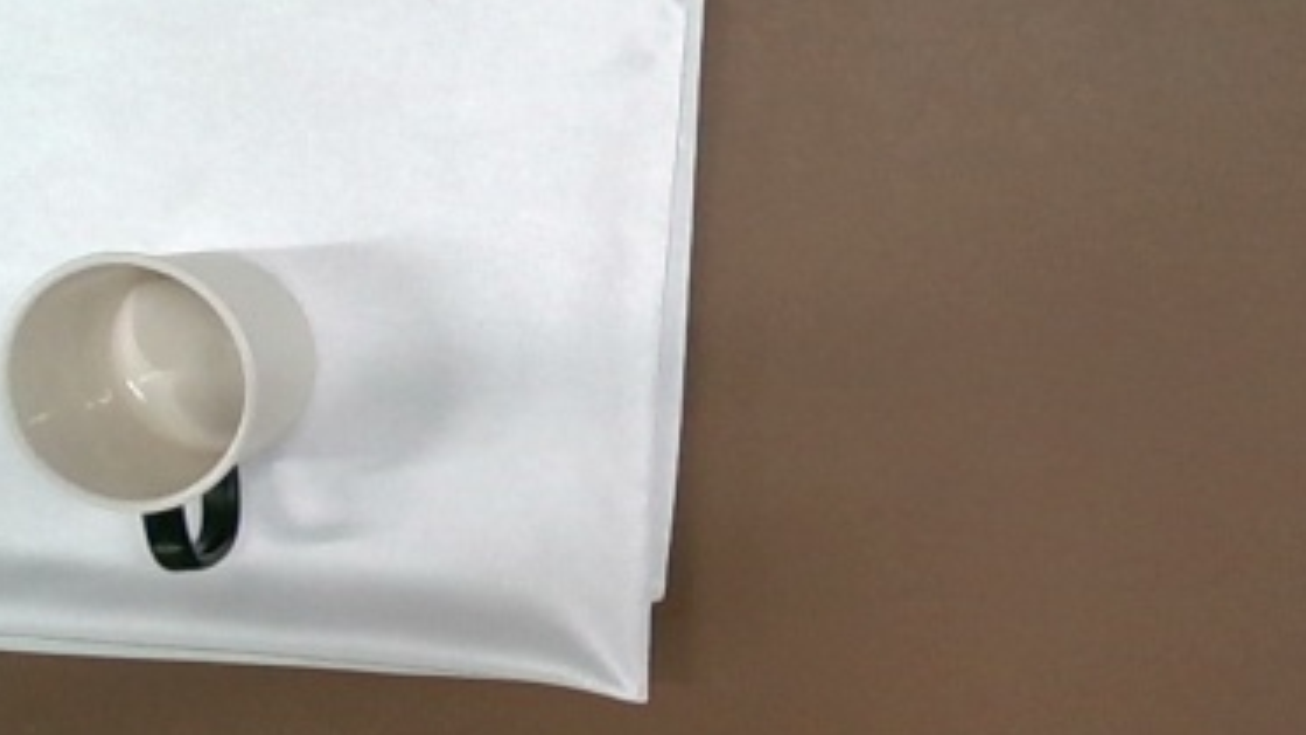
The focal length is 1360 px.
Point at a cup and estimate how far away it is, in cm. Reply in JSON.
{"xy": [152, 369], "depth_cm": 56.8}
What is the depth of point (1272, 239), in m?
0.568
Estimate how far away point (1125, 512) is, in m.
0.584
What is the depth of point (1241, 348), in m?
0.574
